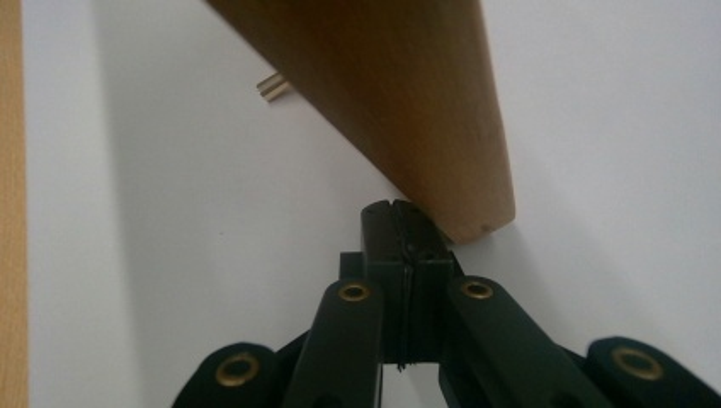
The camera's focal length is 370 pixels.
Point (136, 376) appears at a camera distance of 10.9 cm.
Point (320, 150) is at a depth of 14.4 cm.
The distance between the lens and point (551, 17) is 17.9 cm.
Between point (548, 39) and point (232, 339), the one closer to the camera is point (232, 339).
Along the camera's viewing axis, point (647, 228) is 13.2 cm out.
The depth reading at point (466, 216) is 8.9 cm.
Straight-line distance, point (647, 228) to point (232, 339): 14.8 cm.
